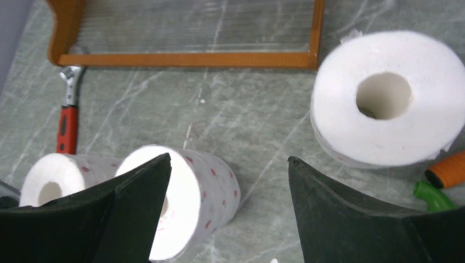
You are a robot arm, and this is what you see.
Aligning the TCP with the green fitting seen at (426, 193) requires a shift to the right.
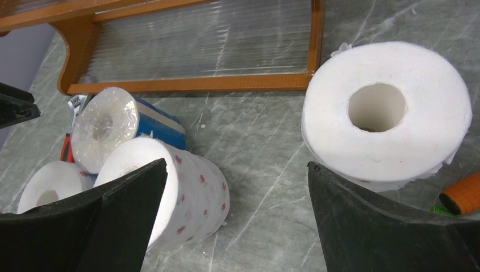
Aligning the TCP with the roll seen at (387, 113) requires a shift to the right.
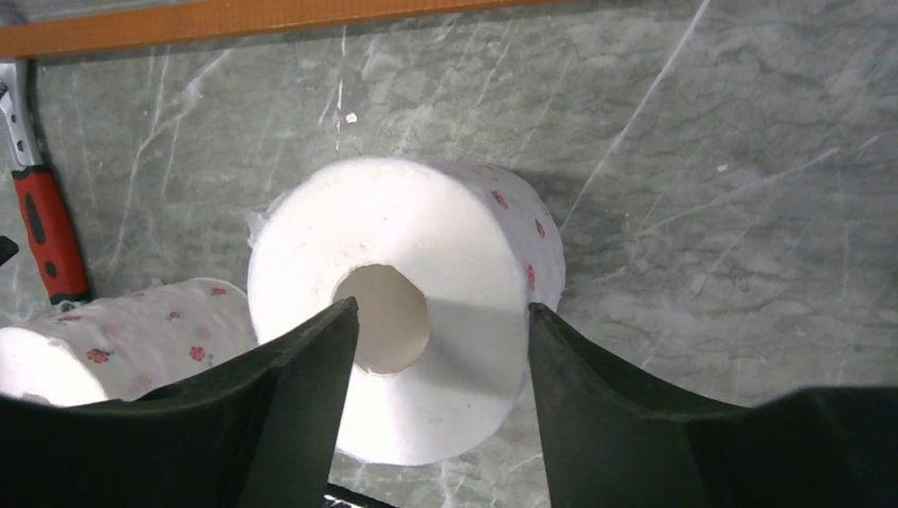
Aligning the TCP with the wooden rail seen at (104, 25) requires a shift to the left.
